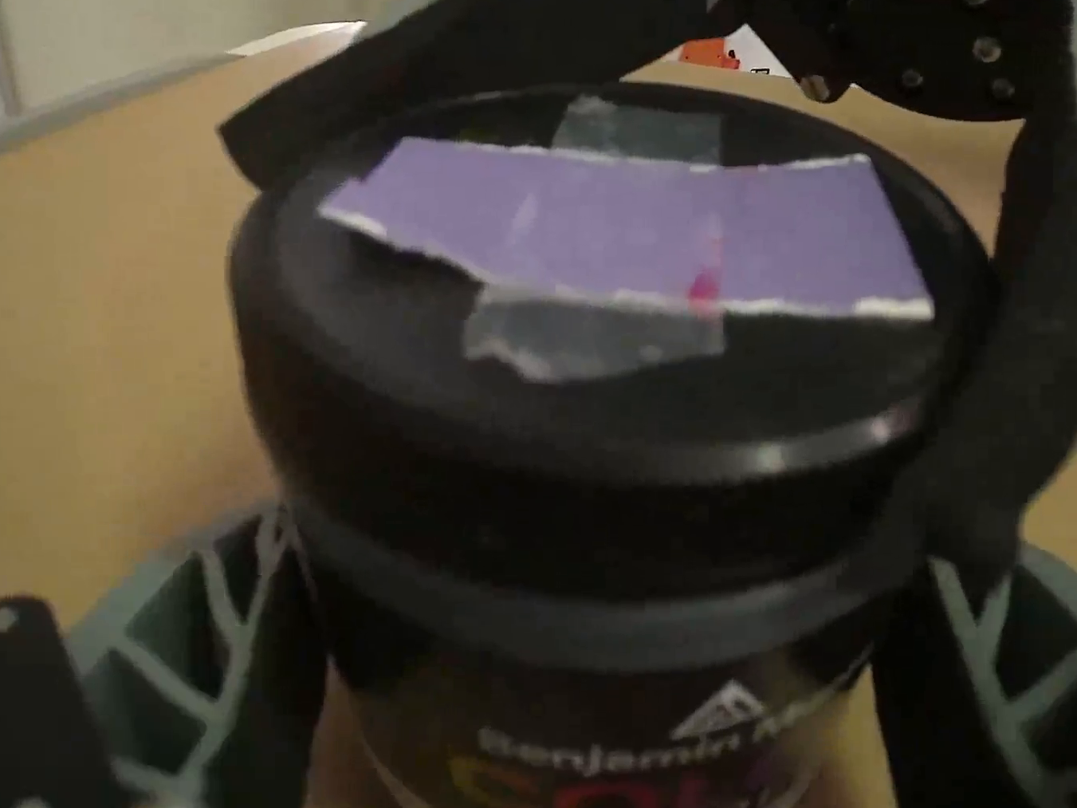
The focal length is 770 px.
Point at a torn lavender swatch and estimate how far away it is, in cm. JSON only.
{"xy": [573, 225], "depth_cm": 7.5}
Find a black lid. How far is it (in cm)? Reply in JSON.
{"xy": [686, 478], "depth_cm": 5.4}
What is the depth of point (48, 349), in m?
0.169
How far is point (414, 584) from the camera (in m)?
0.064
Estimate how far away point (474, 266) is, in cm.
7.0
